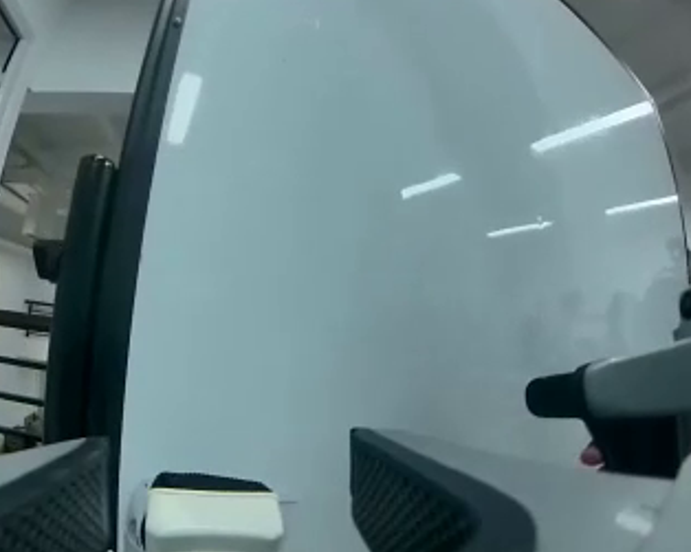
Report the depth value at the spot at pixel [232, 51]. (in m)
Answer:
About 0.188 m.
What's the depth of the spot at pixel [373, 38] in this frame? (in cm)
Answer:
About 25.2 cm.
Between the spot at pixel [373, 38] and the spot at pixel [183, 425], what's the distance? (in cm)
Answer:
About 31.5 cm.
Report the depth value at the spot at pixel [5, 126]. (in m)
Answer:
About 0.882 m.
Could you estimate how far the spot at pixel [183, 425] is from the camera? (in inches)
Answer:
About 5.9 in.
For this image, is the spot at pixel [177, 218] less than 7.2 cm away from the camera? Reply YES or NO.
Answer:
NO.
